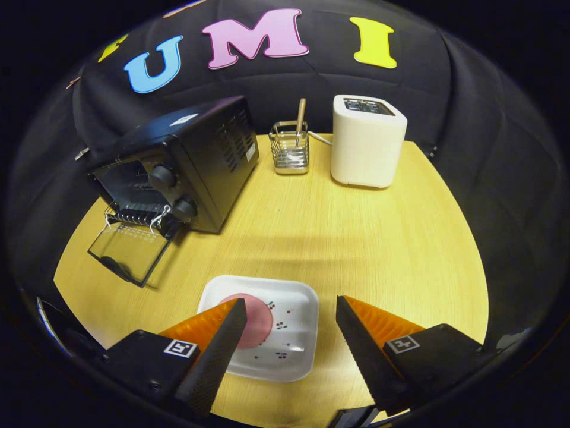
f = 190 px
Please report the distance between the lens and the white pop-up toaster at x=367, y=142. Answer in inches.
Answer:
10.7 inches.
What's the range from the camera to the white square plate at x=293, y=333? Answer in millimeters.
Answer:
187 millimeters.
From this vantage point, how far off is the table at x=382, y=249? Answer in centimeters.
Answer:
25.4 centimeters.
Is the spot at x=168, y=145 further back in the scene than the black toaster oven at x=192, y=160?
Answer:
No.
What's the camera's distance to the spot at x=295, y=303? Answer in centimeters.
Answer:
21.5 centimeters.
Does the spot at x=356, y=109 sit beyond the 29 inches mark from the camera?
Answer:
No.
